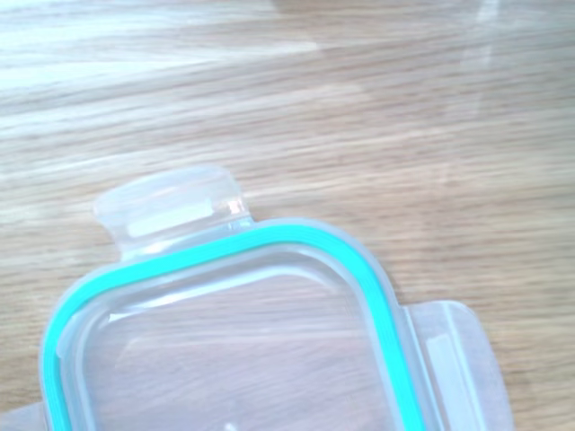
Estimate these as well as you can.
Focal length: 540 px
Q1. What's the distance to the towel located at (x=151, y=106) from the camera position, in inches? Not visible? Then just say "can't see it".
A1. can't see it

